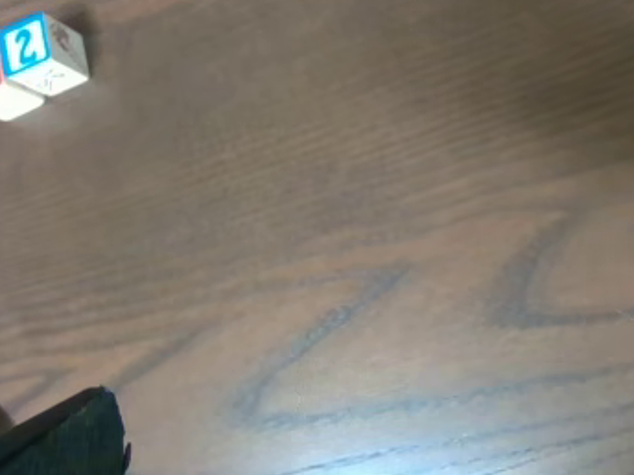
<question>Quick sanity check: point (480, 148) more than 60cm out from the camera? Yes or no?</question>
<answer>no</answer>
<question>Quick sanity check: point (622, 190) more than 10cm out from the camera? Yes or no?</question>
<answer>yes</answer>
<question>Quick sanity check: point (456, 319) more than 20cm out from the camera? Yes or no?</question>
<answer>yes</answer>
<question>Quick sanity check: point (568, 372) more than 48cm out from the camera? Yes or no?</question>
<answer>no</answer>
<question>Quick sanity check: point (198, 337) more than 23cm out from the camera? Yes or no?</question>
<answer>yes</answer>
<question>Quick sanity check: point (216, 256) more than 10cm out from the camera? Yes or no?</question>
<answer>yes</answer>
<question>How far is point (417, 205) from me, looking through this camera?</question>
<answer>28.5cm</answer>
